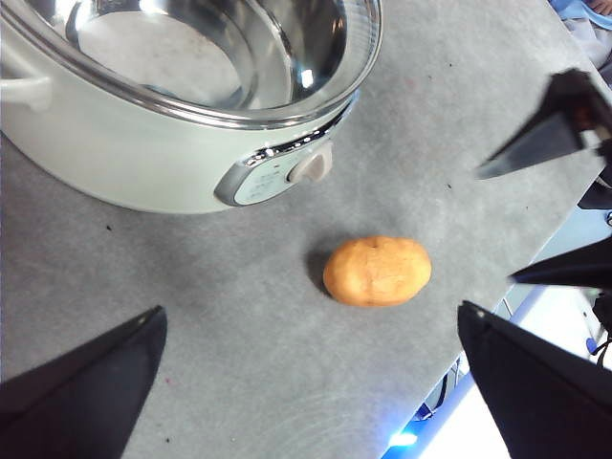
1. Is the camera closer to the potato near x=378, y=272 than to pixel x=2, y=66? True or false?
False.
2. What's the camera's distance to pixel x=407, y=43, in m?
Roughly 0.543 metres from the viewpoint.
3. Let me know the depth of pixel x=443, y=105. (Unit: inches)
About 21.0 inches.
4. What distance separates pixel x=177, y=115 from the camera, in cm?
About 20.4 centimetres from the camera.
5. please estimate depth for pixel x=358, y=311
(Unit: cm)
I'd say 37.7 centimetres.
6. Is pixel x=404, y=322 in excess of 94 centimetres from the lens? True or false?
False.
